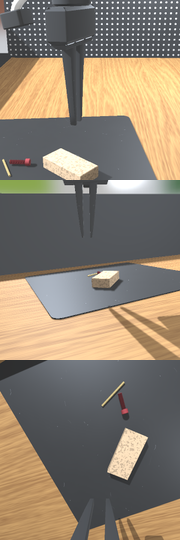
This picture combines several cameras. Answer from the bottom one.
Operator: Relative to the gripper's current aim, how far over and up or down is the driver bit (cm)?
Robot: right by 1.8 cm / up by 14.4 cm
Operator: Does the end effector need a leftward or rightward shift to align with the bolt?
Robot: right
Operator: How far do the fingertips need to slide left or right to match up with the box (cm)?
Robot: right by 4.4 cm
